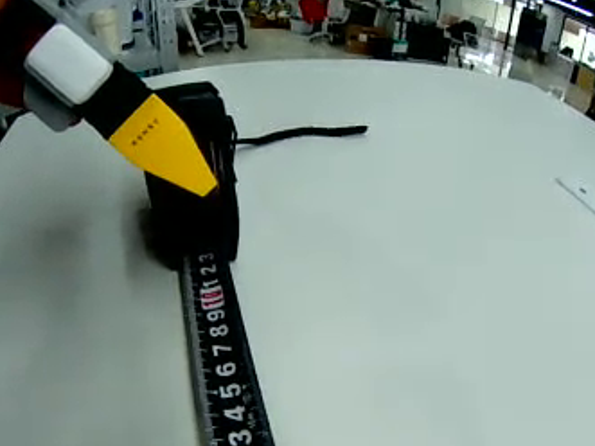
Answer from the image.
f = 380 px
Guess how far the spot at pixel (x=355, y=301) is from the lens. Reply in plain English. About 18.5 centimeters.
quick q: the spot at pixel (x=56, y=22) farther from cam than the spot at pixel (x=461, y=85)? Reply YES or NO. NO
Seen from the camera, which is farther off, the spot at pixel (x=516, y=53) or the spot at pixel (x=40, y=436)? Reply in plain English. the spot at pixel (x=516, y=53)
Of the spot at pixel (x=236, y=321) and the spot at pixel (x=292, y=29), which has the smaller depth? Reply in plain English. The spot at pixel (x=236, y=321) is in front.
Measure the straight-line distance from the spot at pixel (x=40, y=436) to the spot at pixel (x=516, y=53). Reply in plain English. Just about 642.3 centimeters.
